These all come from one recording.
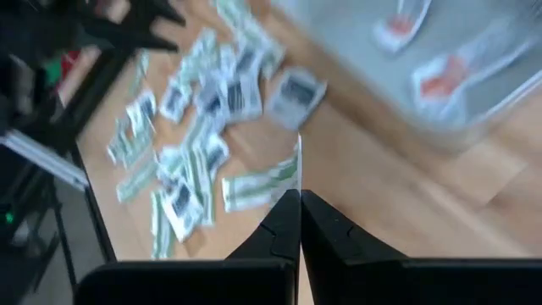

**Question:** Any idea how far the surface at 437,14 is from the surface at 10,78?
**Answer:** Approximately 29.7 cm

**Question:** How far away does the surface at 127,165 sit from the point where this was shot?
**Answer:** Approximately 38.9 cm

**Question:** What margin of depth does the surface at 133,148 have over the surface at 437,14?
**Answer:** Approximately 17.1 cm

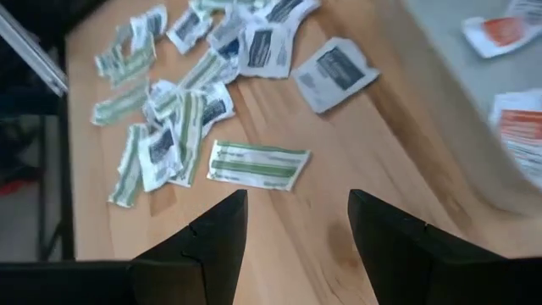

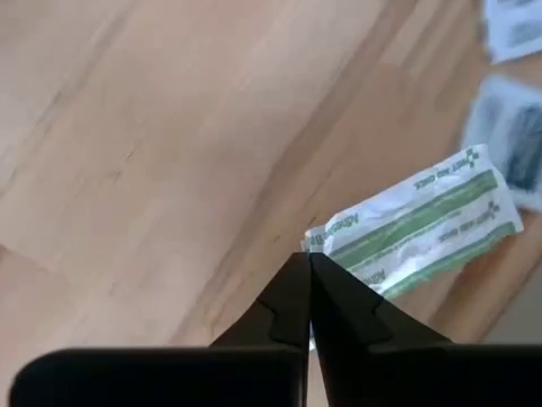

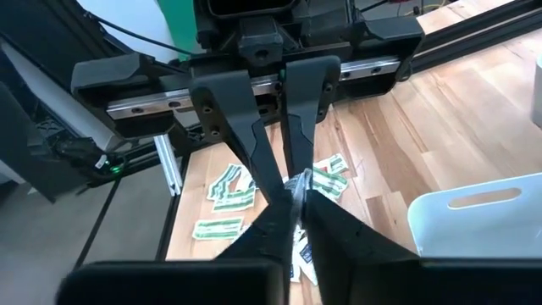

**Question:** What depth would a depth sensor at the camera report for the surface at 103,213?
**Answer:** Approximately 205.8 cm

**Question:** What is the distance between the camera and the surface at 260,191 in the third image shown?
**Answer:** Approximately 14.8 cm

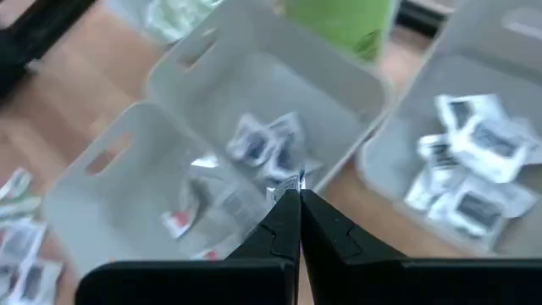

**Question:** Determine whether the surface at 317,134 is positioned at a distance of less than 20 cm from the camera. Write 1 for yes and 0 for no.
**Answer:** 0

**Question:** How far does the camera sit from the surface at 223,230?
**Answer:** Approximately 27.9 cm

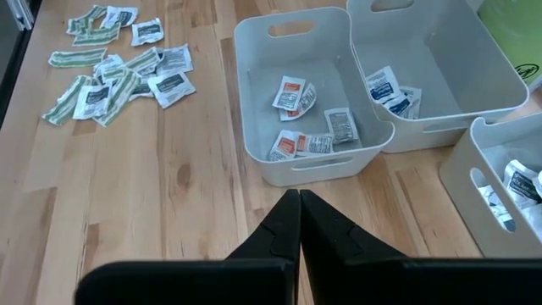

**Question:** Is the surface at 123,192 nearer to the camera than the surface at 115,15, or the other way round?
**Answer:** The surface at 123,192

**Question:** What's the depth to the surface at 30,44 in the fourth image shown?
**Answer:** Approximately 173.9 cm

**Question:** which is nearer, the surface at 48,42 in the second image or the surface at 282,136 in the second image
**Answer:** The surface at 282,136 in the second image

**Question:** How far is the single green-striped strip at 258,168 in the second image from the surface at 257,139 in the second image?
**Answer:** Approximately 2.5 cm

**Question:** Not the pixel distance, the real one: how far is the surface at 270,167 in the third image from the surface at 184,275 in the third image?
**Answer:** Approximately 5.5 cm

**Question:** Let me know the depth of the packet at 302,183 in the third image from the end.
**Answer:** Approximately 11.8 cm

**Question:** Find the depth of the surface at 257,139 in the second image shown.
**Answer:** Approximately 22.7 cm

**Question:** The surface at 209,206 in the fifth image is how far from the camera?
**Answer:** Approximately 29.1 cm

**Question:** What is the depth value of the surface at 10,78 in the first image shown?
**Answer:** Approximately 15.6 cm

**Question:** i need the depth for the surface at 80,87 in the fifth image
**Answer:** Approximately 38.6 cm

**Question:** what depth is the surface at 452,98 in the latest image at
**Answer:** Approximately 34.9 cm

